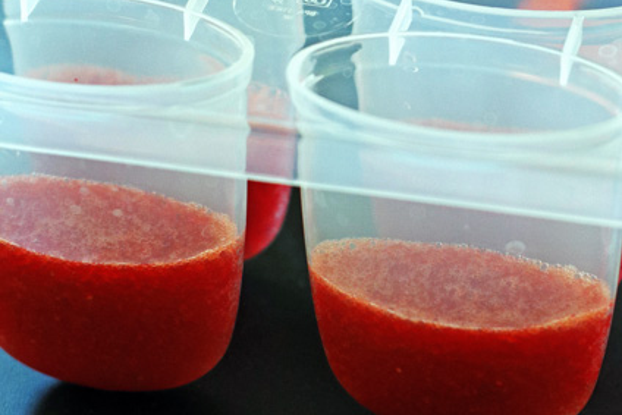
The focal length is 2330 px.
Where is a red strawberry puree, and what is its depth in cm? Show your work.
Pixel: (459, 336)
Opposite edges: (316, 304), (600, 365)
Size in pixels = √((600 - 316)² + (365 - 304)²) = 290 px
True size ≈ 4.7 cm
Depth = focal length · true size / size in pixels = 2330 · 4.7 / 290 = 37.8 cm
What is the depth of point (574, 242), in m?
0.37
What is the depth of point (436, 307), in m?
0.37
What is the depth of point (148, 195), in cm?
37.6
